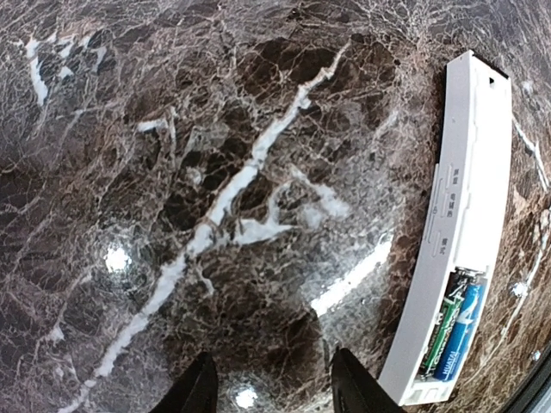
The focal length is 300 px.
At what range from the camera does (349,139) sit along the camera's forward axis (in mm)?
109

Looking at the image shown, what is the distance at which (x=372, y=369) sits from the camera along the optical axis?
111 millimetres

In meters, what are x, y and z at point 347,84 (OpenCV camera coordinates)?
(0.032, -0.050, 0.109)

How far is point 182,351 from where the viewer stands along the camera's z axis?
0.101 metres

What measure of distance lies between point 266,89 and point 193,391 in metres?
0.103

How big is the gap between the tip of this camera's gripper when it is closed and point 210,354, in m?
0.025

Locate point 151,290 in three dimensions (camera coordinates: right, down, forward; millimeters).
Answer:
(-43, 30, 100)

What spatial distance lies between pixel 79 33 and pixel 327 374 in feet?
0.593

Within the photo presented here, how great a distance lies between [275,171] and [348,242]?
0.038m

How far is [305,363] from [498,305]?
11.2 cm

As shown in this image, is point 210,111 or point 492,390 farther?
point 492,390

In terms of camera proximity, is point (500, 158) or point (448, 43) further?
point (448, 43)

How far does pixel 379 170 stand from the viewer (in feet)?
0.364

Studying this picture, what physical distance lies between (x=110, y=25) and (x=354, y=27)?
0.106 metres

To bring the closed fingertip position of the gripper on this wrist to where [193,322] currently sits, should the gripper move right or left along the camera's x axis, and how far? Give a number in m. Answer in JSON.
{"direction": "left", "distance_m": 0.030}

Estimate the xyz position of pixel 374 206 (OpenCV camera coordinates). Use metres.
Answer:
(0.042, -0.001, 0.111)

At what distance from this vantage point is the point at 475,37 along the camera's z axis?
4.75 inches

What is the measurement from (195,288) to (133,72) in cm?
8.6

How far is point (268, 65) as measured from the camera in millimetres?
105

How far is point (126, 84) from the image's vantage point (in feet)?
0.322

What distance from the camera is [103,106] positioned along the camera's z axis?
97 millimetres

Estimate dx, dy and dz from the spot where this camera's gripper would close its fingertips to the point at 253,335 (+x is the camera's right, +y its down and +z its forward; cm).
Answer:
(-0.8, -0.6, 1.2)

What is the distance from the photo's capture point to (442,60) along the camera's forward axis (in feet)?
0.382

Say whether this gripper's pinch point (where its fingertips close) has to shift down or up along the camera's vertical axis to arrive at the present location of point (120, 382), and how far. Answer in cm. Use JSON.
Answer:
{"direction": "down", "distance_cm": 1.8}

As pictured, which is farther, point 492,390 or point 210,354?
point 492,390
